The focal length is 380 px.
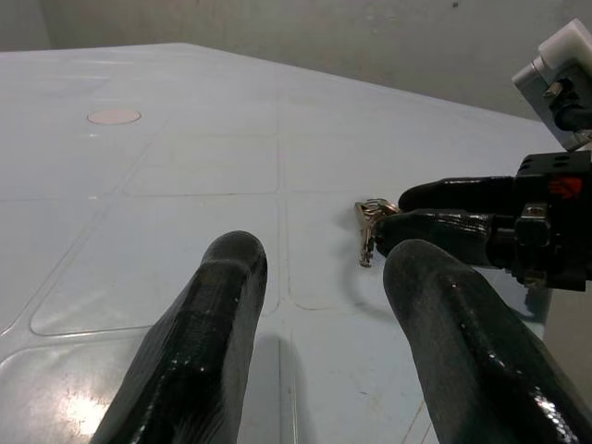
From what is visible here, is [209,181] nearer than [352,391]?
No

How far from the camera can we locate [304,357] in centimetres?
14.3

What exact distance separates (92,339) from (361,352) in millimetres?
105

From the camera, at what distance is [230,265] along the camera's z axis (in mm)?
77

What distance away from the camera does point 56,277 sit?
17.0 centimetres

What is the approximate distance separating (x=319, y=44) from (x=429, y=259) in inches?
33.21

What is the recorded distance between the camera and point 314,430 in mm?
120

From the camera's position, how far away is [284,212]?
23.1cm

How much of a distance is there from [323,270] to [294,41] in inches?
30.92

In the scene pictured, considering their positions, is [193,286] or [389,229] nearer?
[193,286]

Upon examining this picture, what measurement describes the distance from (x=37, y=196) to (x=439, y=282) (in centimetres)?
24.3

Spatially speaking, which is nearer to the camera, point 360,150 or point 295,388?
point 295,388

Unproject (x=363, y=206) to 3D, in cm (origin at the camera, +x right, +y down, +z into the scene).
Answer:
(4.0, -0.8, 23.2)

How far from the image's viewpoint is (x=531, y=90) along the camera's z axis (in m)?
0.157

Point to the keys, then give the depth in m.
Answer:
(370,228), 0.211 m

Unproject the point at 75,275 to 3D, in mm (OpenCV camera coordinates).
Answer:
(-104, 26, 172)

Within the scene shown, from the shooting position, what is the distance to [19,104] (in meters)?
0.373

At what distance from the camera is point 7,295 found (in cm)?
15.9
